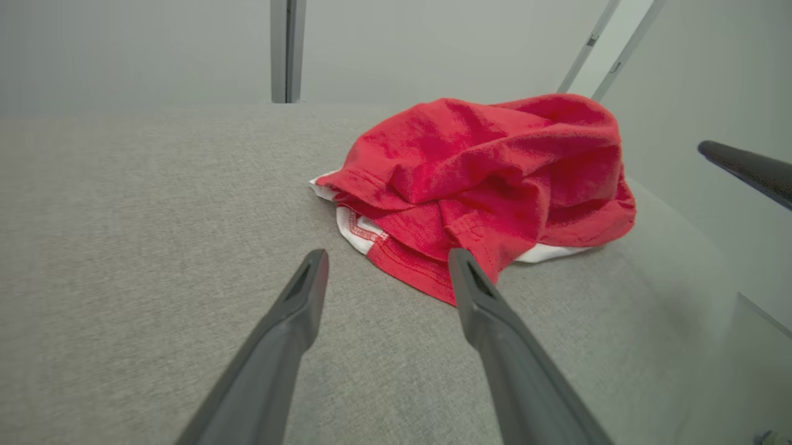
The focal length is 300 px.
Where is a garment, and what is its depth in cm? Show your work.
Location: (482, 167)
Edges: (347, 240), (618, 131)
Span in the image = √((618 − 347)² + (240 − 131)²) = 292 px
Physical span ≈ 20.5 cm
Distance from the camera = focal length × physical span / span in the image = 300 × 20.5 / 292 = 21.1 cm
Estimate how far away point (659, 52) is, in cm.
81.8
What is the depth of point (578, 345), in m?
0.22
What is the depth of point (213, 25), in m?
0.49
